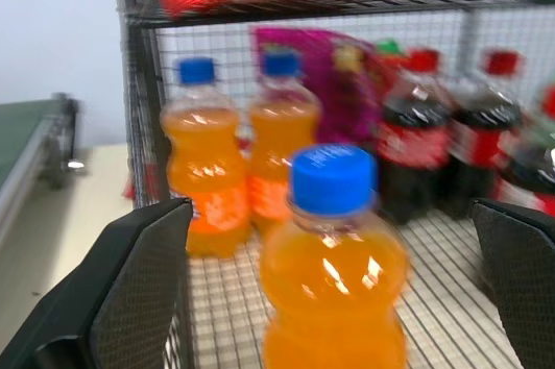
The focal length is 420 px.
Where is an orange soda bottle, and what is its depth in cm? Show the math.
Position in the image: (336, 263)
Opposite edges: (262, 284), (403, 284)
Apparent size = 403 - 262 = 141 px
Real size: about 5.1 cm
Depth = focal length * real size / apparent size = 420 * 5.1 / 141 = 15.2 cm
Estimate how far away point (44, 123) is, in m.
0.447
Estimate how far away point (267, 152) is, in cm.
32.9
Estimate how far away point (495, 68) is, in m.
0.340
